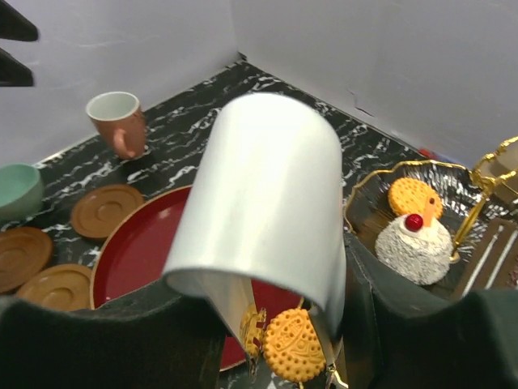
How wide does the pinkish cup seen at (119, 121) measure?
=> 8.1 centimeters.
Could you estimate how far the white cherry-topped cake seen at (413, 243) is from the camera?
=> 24.9 centimeters.
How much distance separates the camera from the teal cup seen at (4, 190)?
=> 54.3 centimeters.
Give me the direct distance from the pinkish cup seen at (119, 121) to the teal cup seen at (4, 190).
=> 20.3 centimeters.
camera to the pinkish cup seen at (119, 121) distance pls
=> 57.1 centimeters.
